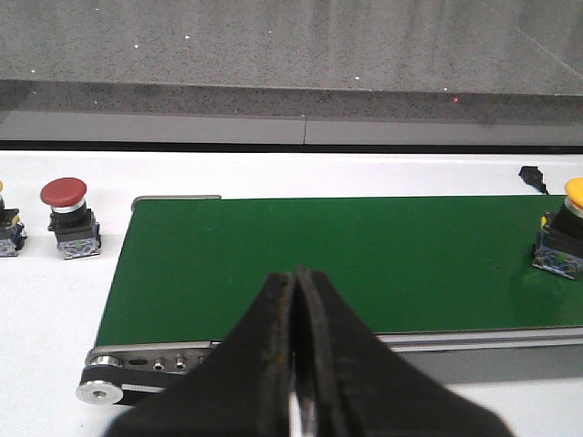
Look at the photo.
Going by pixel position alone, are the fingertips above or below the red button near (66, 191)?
Below.
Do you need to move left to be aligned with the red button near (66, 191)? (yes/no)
Yes.
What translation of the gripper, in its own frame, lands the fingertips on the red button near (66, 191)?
Left: 19.8 centimeters, then down: 6.3 centimeters, then forward: 28.8 centimeters.
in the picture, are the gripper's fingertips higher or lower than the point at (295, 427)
Higher.
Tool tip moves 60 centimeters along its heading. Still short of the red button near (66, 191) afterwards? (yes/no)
No.
